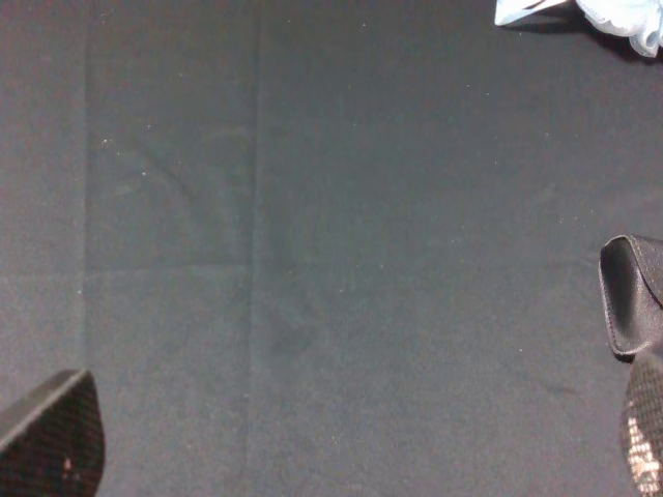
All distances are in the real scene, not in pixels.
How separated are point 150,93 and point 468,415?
1.046ft

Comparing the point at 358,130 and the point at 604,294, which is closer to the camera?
the point at 604,294

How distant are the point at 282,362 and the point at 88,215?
16.3 cm

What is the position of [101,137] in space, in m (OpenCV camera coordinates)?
(-0.166, -0.081, 0.446)

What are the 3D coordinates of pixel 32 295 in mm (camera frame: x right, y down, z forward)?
(-184, 26, 382)

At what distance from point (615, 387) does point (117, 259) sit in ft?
1.021

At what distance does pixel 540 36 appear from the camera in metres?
0.517

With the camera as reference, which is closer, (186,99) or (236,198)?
(236,198)

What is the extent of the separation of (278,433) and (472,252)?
17.0 cm

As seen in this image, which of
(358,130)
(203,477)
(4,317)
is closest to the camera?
(203,477)

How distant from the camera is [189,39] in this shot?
49.9cm

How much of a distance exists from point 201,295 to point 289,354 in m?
0.067

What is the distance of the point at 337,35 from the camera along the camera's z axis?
0.509 m

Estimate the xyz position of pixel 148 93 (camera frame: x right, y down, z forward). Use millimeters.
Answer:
(-140, -118, 468)

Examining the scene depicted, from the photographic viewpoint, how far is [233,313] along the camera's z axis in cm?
38.2

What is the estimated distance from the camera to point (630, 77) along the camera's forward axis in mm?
498

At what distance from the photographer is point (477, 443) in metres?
0.350

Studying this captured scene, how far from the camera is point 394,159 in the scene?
448 mm

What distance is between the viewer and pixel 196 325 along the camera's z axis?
1.238 feet

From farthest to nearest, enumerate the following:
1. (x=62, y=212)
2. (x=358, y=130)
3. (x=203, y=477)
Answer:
1. (x=358, y=130)
2. (x=62, y=212)
3. (x=203, y=477)

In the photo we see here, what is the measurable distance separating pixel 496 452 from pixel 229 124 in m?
0.284

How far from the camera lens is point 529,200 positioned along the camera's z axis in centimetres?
43.5
